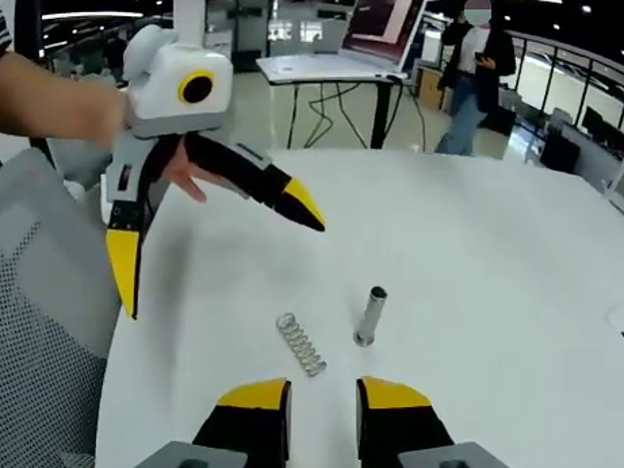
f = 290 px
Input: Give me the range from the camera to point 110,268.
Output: 23.6 centimetres
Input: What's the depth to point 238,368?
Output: 18.8 centimetres
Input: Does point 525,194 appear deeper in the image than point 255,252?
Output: yep
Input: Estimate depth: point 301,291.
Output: 25.1 centimetres
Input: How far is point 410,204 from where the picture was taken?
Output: 38.2 centimetres
